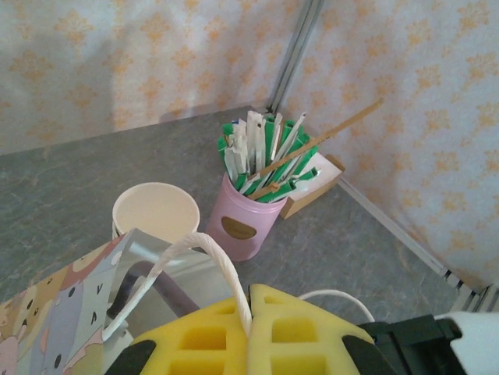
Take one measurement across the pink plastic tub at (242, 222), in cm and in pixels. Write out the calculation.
True size ≈ 9.6 cm
Edges: (213, 210), (267, 233)
Size in pixels = √((267 - 213)² + (233 - 210)²) = 59 px
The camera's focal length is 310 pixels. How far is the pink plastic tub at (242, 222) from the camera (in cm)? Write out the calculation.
Distance = focal length × true size / size in pixels = 310 × 9.6 / 59 = 50.4 cm
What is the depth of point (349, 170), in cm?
86.2
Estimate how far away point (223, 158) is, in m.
0.414
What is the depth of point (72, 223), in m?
0.498
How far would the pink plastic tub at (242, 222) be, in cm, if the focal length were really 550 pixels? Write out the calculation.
Distance = focal length × true size / size in pixels = 550 × 9.6 / 59 = 89.5 cm
